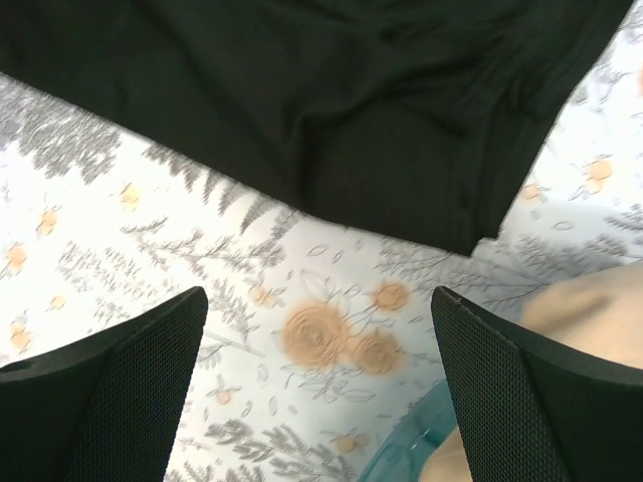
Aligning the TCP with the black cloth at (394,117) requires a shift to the right.
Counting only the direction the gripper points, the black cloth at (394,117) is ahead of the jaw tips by 13.3 centimetres.
